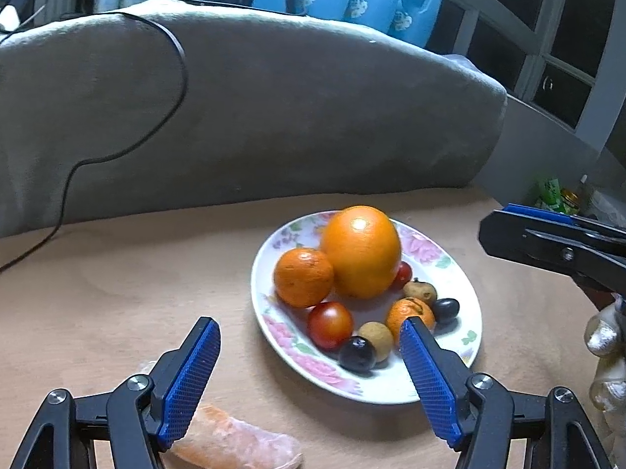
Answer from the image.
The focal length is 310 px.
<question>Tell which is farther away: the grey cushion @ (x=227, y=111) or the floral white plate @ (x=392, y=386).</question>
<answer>grey cushion</answer>
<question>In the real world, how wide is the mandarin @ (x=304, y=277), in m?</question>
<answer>0.040</answer>
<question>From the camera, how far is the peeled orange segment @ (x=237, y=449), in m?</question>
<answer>0.126</answer>
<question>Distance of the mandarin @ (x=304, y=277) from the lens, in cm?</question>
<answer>19.1</answer>
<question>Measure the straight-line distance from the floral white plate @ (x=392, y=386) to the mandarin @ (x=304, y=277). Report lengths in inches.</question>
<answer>3.5</answer>
